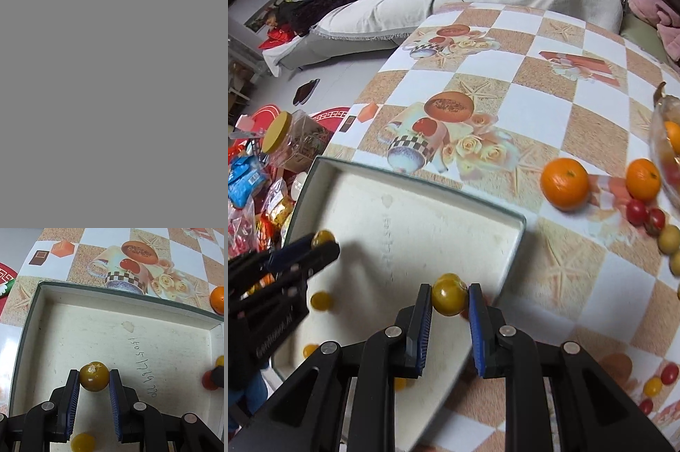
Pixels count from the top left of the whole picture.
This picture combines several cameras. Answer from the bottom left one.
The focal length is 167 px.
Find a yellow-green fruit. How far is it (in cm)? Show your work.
Location: (94, 376)
Endpoints: (94, 361), (94, 392)
Apparent size = 392 - 361 = 31 px
True size: about 2.3 cm
Distance from the camera = focal length * true size / apparent size = 167 * 2.3 / 31 = 12.4 cm
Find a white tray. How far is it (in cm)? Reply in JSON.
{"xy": [160, 309], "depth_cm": 15.7}
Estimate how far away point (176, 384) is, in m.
0.153
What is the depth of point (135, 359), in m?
0.157
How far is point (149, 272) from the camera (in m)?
0.196
